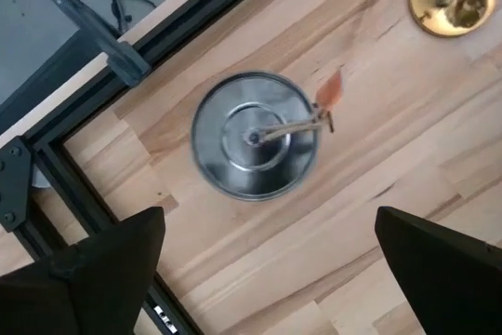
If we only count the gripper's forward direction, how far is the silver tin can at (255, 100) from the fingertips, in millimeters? 81 millimeters
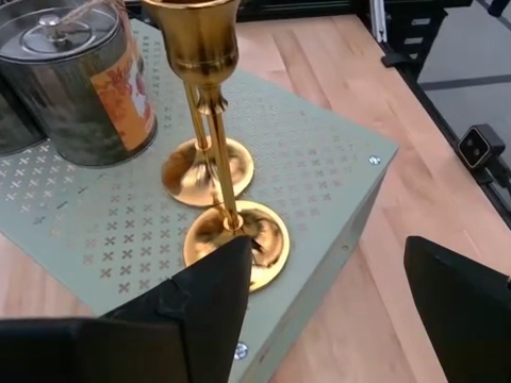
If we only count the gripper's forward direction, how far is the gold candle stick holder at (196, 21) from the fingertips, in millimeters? 13 millimeters
